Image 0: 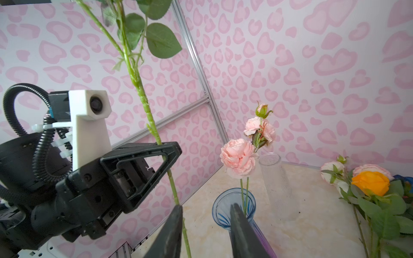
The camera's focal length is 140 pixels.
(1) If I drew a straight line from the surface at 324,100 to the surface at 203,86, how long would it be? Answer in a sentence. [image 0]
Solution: That's roughly 59.9 cm.
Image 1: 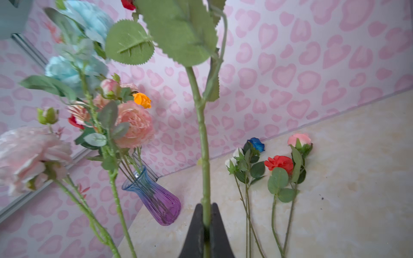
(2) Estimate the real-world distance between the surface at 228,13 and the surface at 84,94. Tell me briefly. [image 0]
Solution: approx 68.9 cm
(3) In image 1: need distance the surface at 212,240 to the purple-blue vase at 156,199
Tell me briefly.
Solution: Somewhere around 53.1 cm.
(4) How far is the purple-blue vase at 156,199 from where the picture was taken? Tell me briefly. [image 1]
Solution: Looks like 52.6 cm.
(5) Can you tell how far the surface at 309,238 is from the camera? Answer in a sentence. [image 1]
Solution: It's 28.9 cm away.
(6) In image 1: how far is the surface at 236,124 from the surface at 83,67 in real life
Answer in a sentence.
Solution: They're about 52.8 cm apart.
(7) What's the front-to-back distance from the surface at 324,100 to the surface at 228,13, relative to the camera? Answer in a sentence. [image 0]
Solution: Depth difference is 12.5 cm.
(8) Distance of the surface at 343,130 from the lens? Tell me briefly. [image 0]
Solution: 49.9 cm, roughly.
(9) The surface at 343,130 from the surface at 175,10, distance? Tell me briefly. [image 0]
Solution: roughly 93.7 cm
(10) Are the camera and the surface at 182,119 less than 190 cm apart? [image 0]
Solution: Yes.
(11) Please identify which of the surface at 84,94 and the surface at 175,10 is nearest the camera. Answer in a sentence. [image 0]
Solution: It looks like the surface at 84,94 is nearer.
